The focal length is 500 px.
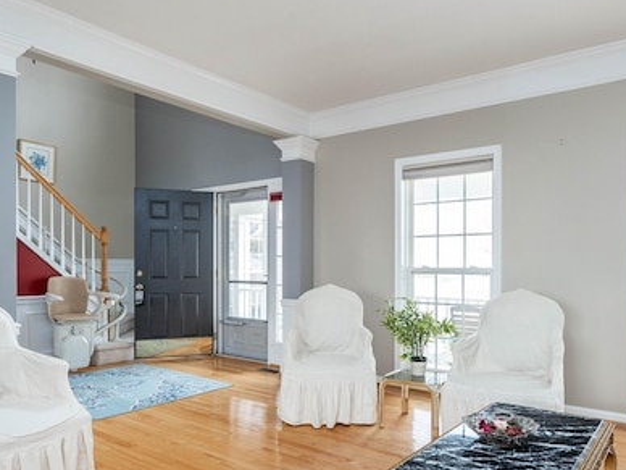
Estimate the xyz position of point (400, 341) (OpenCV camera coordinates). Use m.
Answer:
(0.68, 0.83, 3.75)

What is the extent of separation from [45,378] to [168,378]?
2.47m

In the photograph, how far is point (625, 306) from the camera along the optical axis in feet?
11.3

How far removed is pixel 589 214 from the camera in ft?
12.0

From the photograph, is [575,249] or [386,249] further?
[386,249]

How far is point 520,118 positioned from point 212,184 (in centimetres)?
371

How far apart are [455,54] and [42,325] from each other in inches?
195

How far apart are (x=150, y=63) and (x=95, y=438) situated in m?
2.70

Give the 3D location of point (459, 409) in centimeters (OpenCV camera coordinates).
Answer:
(94, 112, 307)

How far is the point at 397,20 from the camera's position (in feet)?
10.8

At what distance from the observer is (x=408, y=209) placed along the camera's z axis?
466 centimetres

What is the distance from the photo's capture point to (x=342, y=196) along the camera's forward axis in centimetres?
508

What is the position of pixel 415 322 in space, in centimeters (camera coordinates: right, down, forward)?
(78, 67, 370)

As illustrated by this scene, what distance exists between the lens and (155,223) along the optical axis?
6133 mm

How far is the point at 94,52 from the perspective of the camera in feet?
11.6

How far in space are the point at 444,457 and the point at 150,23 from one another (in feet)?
10.3

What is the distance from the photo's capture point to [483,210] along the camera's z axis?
4.23m

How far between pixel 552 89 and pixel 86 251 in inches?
227

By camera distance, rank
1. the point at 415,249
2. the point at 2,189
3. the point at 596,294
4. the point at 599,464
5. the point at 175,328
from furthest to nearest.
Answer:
1. the point at 175,328
2. the point at 415,249
3. the point at 596,294
4. the point at 2,189
5. the point at 599,464

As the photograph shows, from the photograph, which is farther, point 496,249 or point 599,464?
point 496,249

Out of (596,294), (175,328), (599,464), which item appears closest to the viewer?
(599,464)

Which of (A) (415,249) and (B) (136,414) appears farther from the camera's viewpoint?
(A) (415,249)

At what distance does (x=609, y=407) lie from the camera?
11.4 ft
